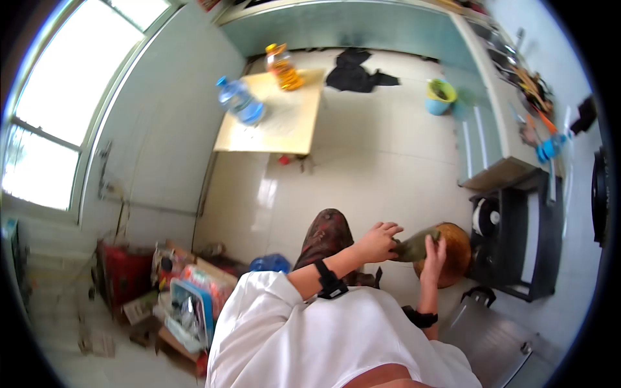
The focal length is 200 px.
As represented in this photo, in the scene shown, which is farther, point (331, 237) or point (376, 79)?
point (376, 79)

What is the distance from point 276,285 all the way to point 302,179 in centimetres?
115.7

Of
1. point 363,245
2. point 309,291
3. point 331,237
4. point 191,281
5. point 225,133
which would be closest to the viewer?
point 309,291

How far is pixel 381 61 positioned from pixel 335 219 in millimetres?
1613

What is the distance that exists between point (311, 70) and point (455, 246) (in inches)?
58.30

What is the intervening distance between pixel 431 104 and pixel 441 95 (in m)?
0.119

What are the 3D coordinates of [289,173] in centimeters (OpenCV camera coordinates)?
(-11.0, -17.0, 148.1)

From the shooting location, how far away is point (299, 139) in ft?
3.613

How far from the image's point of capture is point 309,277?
0.374m

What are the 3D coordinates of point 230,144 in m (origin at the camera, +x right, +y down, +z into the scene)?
(-0.489, -0.341, 1.238)

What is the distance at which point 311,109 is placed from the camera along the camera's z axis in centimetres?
113.2

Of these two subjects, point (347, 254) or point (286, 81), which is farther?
point (286, 81)

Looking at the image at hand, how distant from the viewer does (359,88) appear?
1498 mm

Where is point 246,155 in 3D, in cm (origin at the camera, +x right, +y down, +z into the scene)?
(-53.5, -37.7, 177.6)

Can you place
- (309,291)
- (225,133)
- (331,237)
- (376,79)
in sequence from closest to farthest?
1. (309,291)
2. (331,237)
3. (225,133)
4. (376,79)

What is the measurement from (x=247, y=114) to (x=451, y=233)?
1534 millimetres

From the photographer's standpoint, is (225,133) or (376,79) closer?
(225,133)

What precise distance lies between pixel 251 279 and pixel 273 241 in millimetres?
1085

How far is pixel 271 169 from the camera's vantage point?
1530 mm

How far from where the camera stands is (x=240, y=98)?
104.0 cm

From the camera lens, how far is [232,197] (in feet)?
6.261

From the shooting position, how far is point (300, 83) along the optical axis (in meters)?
1.159

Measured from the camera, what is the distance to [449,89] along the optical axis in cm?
104.3
